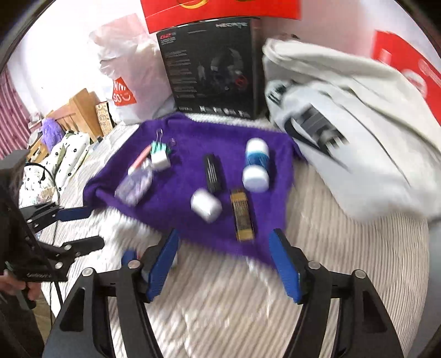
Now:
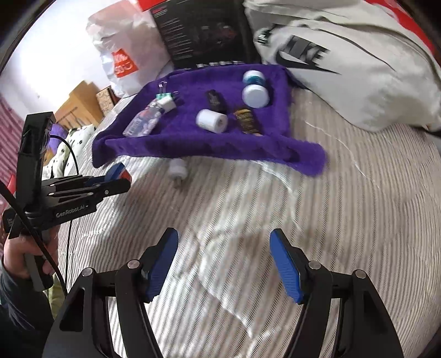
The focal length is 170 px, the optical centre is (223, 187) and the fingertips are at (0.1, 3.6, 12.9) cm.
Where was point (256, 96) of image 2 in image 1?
[256, 181]
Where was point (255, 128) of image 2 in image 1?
[249, 223]
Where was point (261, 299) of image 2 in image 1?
out of view
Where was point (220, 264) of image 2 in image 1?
[203, 340]
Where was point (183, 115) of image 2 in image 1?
[177, 182]
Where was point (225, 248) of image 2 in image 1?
[208, 331]
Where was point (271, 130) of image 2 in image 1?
[265, 225]
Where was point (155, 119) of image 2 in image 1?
[148, 181]
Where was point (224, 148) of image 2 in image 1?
[215, 240]
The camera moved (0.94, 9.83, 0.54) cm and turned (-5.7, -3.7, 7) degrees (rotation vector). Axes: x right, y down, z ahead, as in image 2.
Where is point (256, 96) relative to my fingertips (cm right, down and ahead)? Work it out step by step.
Match in image 1: (256, 181)
Lens distortion: too large to triangulate
Depth ≈ 22.1 cm
Right of the camera ≈ 4.8 cm
Down from the camera ≈ -13.4 cm
Offset = (right, down, depth) - fingertips = (4.8, -13.4, 22.1) - (0.1, 3.6, 12.9) = (4.7, -17.0, 9.2) cm
Between the fingers? no
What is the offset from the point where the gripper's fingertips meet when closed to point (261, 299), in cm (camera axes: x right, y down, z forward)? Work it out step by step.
Match in image 1: out of view, so can't triangulate
Depth ≈ 12.7 cm
Right of the camera ≈ 3.4 cm
Down from the camera ≈ 10.2 cm
Offset = (right, down, depth) - fingertips = (3.4, 10.2, 12.7) - (0.1, 3.6, 12.9) = (3.3, 6.6, -0.2) cm
Between the fingers? no
